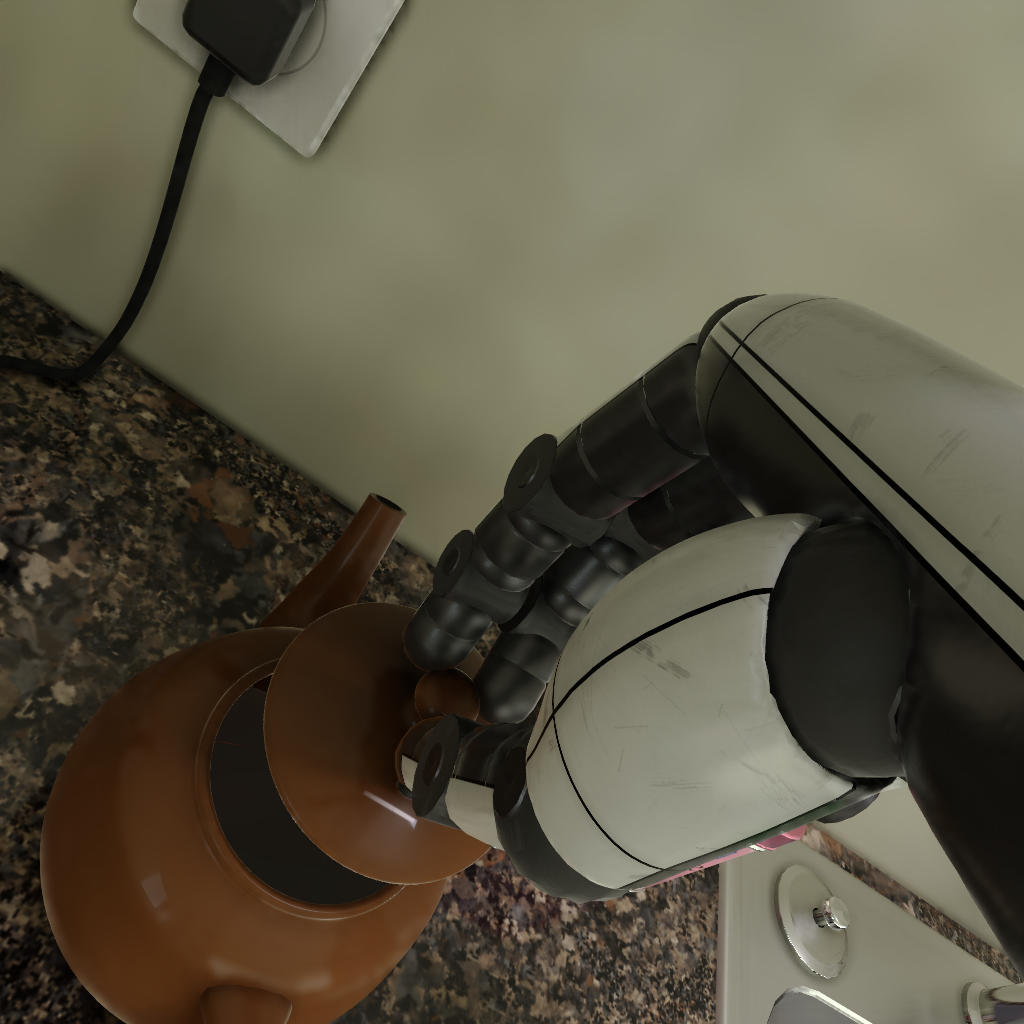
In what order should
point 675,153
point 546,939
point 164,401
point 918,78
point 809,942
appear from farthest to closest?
point 809,942
point 164,401
point 546,939
point 675,153
point 918,78

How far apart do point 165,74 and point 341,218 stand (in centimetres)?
9.0

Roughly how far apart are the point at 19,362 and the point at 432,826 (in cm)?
32.1

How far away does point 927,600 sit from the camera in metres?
0.090

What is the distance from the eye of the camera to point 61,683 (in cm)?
35.2

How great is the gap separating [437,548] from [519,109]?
256mm

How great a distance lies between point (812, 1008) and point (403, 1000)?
0.307 m

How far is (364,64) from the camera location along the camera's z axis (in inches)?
13.00

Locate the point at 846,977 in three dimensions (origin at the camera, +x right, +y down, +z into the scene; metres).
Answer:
(0.217, 0.302, 0.548)

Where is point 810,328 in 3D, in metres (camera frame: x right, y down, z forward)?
(0.048, -0.030, 0.136)

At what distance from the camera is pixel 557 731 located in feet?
0.419

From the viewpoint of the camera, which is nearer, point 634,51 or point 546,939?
point 634,51

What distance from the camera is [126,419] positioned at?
0.439m

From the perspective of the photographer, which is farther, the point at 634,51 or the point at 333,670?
the point at 634,51

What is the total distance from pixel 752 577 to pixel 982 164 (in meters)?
0.291

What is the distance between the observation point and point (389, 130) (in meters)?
0.352

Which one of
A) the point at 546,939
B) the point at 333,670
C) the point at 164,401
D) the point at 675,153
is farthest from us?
the point at 164,401

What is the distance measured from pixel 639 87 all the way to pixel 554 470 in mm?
196

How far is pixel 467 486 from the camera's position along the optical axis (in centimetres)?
47.2

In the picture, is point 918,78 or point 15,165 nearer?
point 918,78

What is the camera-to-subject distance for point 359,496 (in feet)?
1.624

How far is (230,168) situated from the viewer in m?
0.378

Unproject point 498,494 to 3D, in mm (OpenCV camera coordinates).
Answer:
(-8, -10, 472)
